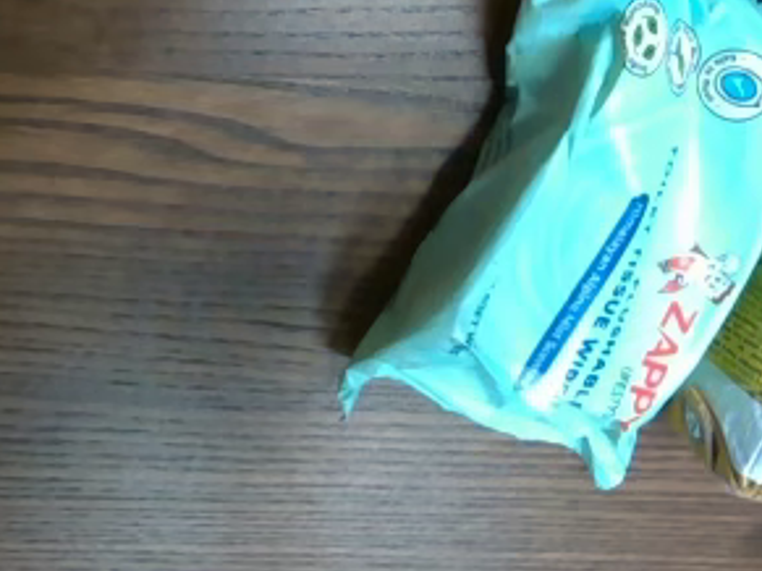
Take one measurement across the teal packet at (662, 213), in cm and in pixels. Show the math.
Real size ≈ 6.0 cm
Edges: (485, 142), (759, 253)
Size in pixels = sqrt((759 - 485)^2 + (253 - 142)^2) = 296 px
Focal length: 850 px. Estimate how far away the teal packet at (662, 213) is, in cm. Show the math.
Distance from the camera = focal length * real size / size in pixels = 850 * 6.0 / 296 = 17.2 cm
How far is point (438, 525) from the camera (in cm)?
22.5
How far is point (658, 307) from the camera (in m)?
0.177
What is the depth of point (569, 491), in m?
0.226
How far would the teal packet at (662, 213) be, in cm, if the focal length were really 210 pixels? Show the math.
Distance from the camera = focal length * real size / size in pixels = 210 * 6.0 / 296 = 4.3 cm
